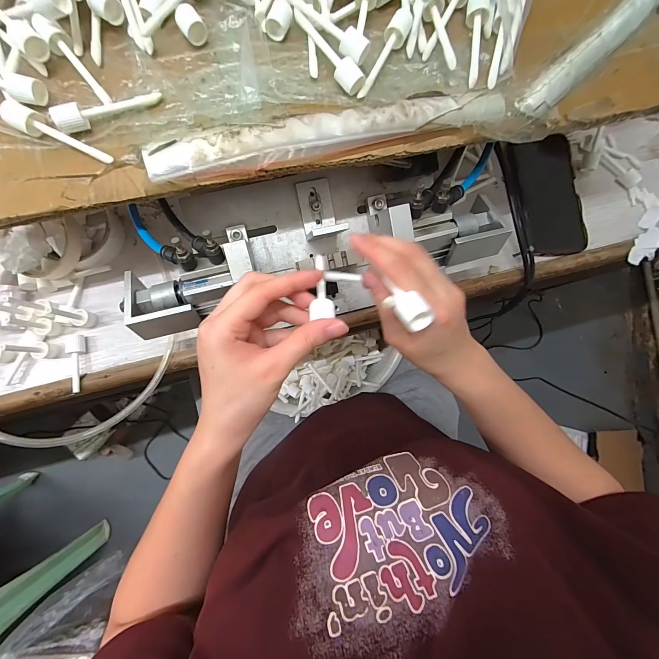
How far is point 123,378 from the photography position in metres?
0.35

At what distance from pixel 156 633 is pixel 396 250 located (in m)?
0.30

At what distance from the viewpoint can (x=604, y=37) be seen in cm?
27.9

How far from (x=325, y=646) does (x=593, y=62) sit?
47.8 centimetres

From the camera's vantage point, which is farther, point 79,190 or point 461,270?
point 461,270

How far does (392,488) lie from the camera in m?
0.23

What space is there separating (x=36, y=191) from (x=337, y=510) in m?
0.34

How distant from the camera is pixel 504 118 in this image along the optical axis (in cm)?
27.5

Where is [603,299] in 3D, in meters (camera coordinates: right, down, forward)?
(1.088, -0.126, 1.307)

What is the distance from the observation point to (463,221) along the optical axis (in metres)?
0.34

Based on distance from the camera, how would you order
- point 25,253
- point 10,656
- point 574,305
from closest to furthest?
point 25,253
point 10,656
point 574,305

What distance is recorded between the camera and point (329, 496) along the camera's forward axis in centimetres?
22.4

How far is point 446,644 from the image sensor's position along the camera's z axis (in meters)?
0.15

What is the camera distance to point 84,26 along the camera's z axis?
9.77 inches

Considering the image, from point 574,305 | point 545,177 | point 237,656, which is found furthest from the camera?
point 574,305

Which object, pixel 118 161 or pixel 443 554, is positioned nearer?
pixel 443 554

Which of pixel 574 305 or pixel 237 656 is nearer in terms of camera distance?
pixel 237 656

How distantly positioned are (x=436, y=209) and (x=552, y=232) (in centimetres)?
23.4

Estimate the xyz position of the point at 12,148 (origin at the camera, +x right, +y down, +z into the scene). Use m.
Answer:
(-0.261, -0.149, 0.243)

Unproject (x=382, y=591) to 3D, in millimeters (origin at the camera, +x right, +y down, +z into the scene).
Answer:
(31, 153, 189)

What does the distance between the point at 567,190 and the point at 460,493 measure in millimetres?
440

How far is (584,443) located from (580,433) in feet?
0.14

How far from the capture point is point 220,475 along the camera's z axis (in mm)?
223
